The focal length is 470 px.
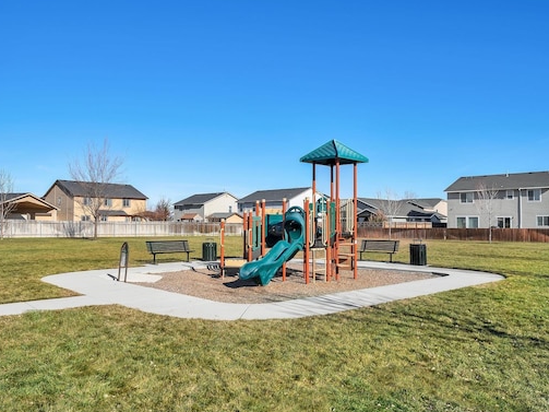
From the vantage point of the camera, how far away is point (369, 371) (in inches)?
207

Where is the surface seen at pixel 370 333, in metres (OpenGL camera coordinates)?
(1.42, -1.89, -6.92)

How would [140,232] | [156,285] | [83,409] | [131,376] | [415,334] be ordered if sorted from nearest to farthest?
[83,409] → [131,376] → [415,334] → [156,285] → [140,232]

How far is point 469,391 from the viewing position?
15.2 ft

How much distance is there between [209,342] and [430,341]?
305 cm

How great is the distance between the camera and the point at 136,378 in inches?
198

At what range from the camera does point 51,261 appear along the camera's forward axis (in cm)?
1918

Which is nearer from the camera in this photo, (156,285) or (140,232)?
(156,285)

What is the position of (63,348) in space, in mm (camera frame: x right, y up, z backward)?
(-2726, -1840, -6150)

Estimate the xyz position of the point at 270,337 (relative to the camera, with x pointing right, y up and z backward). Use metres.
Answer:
(-0.06, -1.86, -6.68)

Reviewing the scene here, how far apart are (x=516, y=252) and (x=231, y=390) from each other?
2462 centimetres

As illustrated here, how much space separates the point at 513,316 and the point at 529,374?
334 cm

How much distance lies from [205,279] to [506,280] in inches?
336

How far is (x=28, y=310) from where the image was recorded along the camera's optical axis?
8.58m

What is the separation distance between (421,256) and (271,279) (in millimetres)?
7487

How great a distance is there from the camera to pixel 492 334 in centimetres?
688

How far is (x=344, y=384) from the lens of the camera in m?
4.87

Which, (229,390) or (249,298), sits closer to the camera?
(229,390)

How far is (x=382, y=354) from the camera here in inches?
231

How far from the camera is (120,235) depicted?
51.0m

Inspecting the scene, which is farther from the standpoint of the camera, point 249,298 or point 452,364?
point 249,298

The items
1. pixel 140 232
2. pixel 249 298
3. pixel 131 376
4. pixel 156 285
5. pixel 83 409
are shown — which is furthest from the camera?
pixel 140 232

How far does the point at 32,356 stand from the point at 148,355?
4.60 feet
